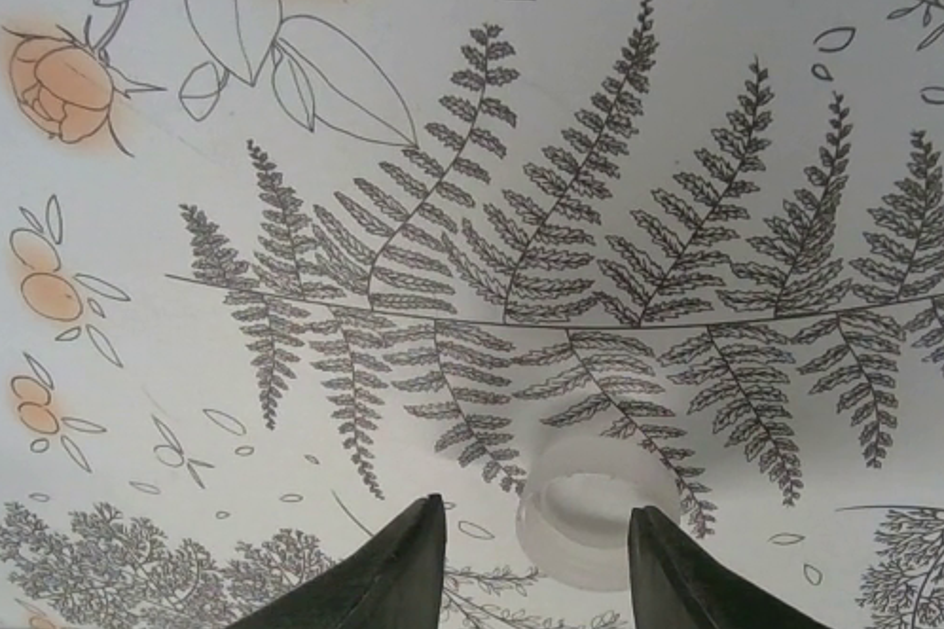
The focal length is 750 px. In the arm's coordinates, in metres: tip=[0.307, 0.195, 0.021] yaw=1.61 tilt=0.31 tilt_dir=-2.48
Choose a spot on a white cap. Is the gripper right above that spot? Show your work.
White cap: at (588, 506)
Spot straight below the gripper: (544, 485)
Gap right in the image: about 0.010 m
Gap up in the image: about -0.004 m
Image right, in the arm's axes = (cos(yaw), sin(yaw)) = (cos(1.61), sin(1.61)) = (-0.039, 0.999)
Image up, in the arm's axes = (-sin(yaw), cos(yaw)) = (-0.999, -0.039)
Move = gap right * image right + gap up * image up = 0.010 * (-0.039, 0.999) + (-0.004) * (-0.999, -0.039) = (0.004, 0.010) m
New position = tip + move = (0.307, 0.195) + (0.004, 0.010) = (0.311, 0.205) m
Distance to move = sqrt(0.004^2 + 0.010^2) = 0.011 m
Lined up (within 0.02 m)? 0.011 < 0.02, so yes
